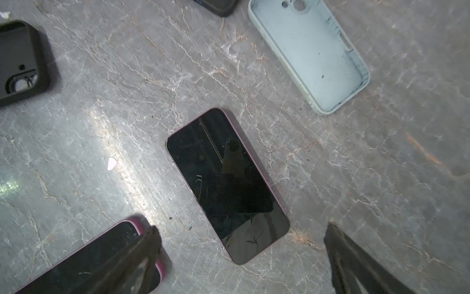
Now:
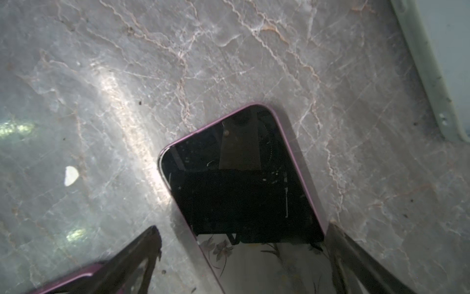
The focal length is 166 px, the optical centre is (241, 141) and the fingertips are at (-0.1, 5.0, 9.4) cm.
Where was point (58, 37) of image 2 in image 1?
[107, 88]
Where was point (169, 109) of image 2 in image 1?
[169, 117]
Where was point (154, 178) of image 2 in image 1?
[162, 157]
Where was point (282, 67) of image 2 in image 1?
[227, 89]
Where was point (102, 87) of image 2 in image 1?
[131, 111]
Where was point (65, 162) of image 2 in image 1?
[108, 156]
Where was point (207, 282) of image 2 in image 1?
[199, 221]
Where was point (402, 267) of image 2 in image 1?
[314, 191]
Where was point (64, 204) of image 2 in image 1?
[107, 182]
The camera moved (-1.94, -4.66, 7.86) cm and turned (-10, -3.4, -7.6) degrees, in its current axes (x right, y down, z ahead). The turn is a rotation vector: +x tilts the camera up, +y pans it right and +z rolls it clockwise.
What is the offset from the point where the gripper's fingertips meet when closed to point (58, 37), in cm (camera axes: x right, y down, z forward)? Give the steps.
In image 1: (107, 88)
Lens distortion: small
Corrected for the turn = (107, 88) rotated by (10, 3.4, 7.6) degrees = (123, 39)
Disparity in x = 123 - 58 = 65 px
Pixels from centre = 123 - 241 = -118 px
Depth = (focal length * move right - pixels from centre * move ahead) / disparity = (166 * (-1.94) - (-118) * 7.86) / 65 = (-322.04 - (-927.48)) / 65 = 605.44 / 65 = 9.3 cm
Right of the camera ~ -10.3 cm
Down from the camera ~ -5.4 cm
From the fingertips = (right, down, depth) - fingertips = (-10.3, -5.4, 9.3) - (-0.1, 5.0, 9.4) = (-10.2, -10.4, -0.1) cm
Between the fingers? no
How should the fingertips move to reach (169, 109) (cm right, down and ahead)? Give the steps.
In image 1: (169, 117)
Lens distortion: small, but non-square pixels can throw off triangulation
Depth by eye ~ 9.9 cm
Right of the camera = (x - centre x) * depth / focal length = (169 - 241) * 9.9 / 166 = -4.3 cm
Down from the camera = (y - centre y) * depth / focal length = (109 - 141) * 9.9 / 166 = -1.9 cm
From the fingertips = (right, down, depth) - fingertips = (-4.3, -1.9, 9.9) - (-0.1, 5.0, 9.4) = (-4.2, -6.9, 0.5) cm
Between the fingers? no
